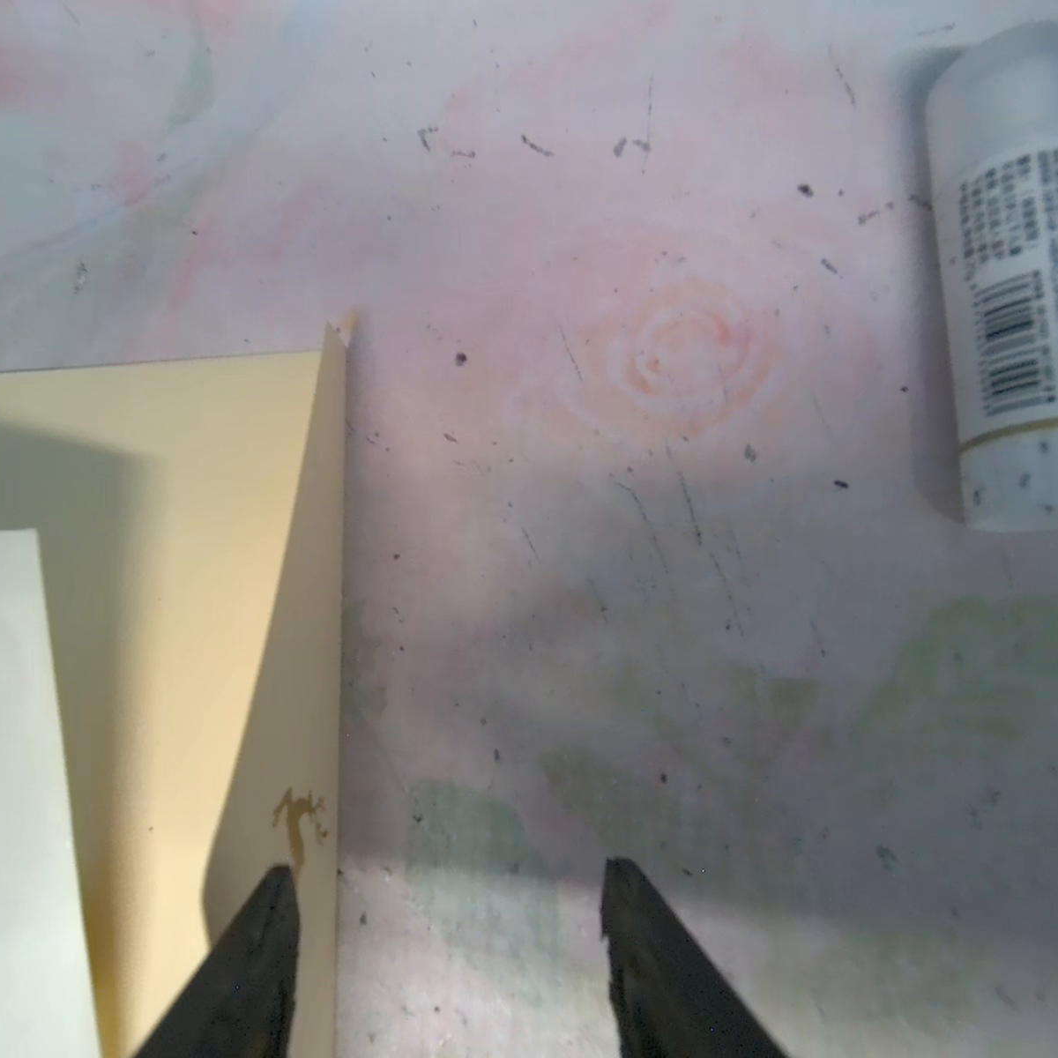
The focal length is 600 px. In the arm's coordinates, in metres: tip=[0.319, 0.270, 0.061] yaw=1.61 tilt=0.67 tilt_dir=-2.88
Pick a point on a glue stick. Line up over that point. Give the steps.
Glue stick: at (1030, 274)
Where the gripper would land: (473, 821)
Gap right in the picture ≈ 0.116 m
Gap up in the picture ≈ 0.106 m
Picture right, in the arm's axes = (cos(yaw), sin(yaw)) = (cos(1.61), sin(1.61)) = (-0.039, 0.999)
Picture up, in the arm's axes = (-sin(yaw), cos(yaw)) = (-0.999, -0.039)
Move = gap right × picture right + gap up × picture up = 0.116 × (-0.039, 0.999) + 0.106 × (-0.999, -0.039) = (-0.110, 0.112) m
Target = tip + move = (0.319, 0.270) + (-0.110, 0.112) = (0.209, 0.382) m
Length of the move = √((-0.110)² + 0.112²) = 0.157 m
Already lined up (within 0.02 m)? 0.157 ≥ 0.02, so no
